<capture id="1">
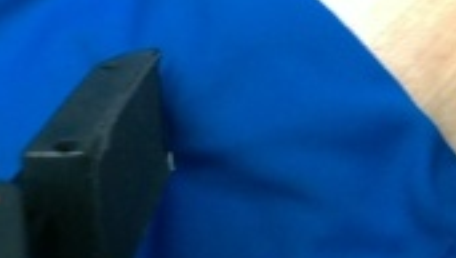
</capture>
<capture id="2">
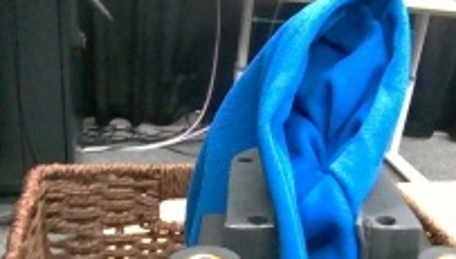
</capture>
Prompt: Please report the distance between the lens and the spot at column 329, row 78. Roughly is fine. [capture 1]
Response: 10 centimetres

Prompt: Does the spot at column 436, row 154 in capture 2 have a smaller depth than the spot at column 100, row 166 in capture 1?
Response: no

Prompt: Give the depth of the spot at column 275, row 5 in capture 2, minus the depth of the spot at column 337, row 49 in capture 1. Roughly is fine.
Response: 189 centimetres

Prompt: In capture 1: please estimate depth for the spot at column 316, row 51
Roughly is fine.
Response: 10 centimetres

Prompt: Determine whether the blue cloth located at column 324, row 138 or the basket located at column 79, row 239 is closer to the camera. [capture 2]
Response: the blue cloth

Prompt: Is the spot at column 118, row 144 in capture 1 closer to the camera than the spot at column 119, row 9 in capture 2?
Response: yes

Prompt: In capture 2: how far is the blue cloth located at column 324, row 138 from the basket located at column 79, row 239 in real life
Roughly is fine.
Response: 30 centimetres

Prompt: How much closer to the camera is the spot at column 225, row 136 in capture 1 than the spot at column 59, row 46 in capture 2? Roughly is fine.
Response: 126 centimetres

